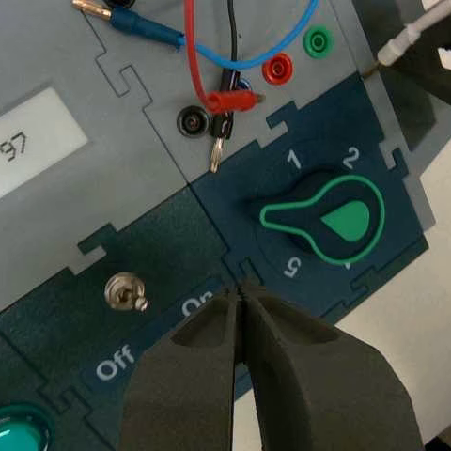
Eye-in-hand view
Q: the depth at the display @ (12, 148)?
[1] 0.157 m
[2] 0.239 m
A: [1]
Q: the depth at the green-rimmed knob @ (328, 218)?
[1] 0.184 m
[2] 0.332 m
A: [1]
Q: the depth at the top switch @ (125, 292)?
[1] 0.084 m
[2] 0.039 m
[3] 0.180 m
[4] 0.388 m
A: [3]
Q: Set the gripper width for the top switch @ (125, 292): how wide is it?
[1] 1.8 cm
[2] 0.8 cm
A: [1]
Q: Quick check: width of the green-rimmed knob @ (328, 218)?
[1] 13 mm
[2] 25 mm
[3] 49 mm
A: [3]
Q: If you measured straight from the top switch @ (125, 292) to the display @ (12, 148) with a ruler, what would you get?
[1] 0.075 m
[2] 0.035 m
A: [1]
